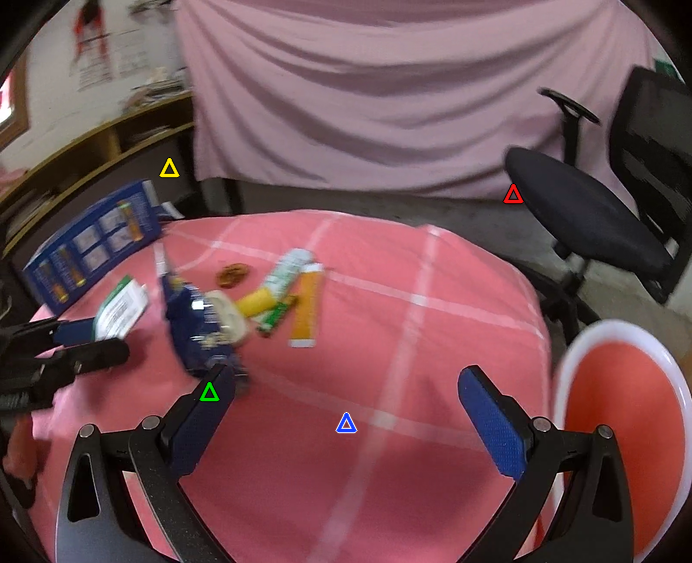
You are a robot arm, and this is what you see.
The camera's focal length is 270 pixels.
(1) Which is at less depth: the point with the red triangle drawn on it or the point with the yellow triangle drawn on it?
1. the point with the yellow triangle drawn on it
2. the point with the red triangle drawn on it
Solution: 2.
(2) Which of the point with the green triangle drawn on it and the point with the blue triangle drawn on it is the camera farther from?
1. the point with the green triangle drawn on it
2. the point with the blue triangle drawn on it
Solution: 2.
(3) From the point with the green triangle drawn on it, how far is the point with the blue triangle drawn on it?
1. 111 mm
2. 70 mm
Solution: 2.
